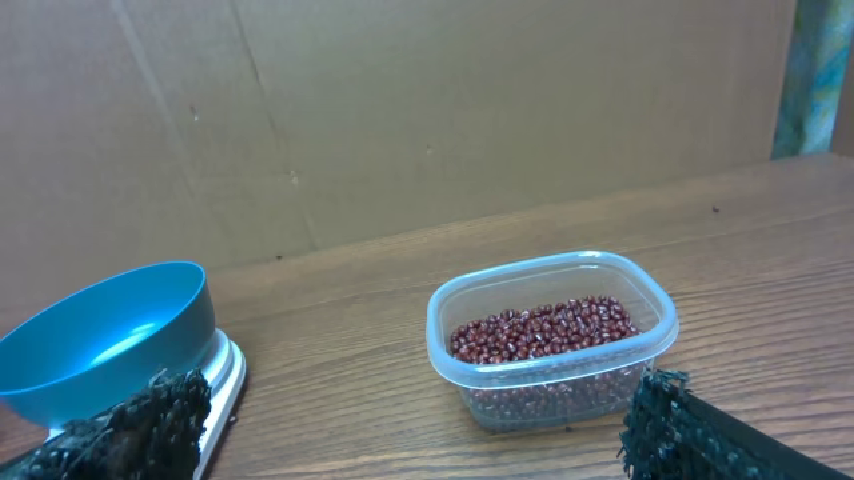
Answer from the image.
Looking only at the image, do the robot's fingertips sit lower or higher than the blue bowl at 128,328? In the image, the robot's fingertips appear lower than the blue bowl at 128,328.
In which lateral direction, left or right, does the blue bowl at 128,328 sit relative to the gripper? I'd say left.
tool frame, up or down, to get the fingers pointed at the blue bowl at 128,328 Move the gripper down.
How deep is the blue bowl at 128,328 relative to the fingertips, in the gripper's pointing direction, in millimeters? 272 millimeters ahead.
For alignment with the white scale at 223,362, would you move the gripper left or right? That's left.
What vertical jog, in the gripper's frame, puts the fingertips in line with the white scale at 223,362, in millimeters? Move 184 millimeters down.
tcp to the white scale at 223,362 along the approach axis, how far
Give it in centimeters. 22.4 centimeters or so.
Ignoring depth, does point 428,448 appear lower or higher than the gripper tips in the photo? In the photo, point 428,448 appears lower than the gripper tips.
